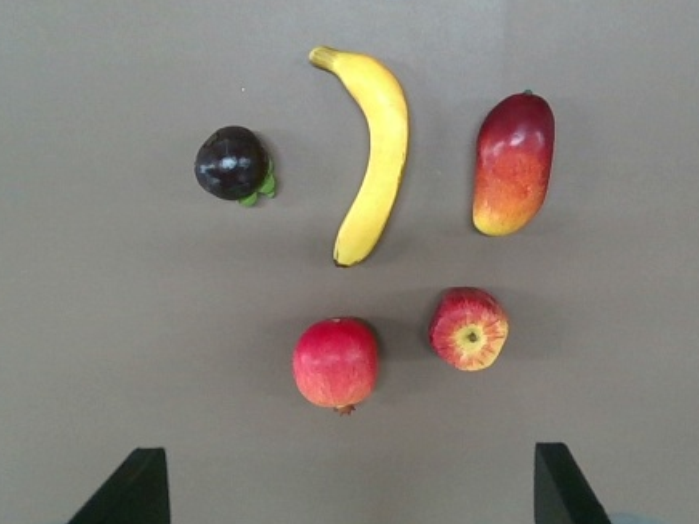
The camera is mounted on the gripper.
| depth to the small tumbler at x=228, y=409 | not visible |
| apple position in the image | x=470, y=326 |
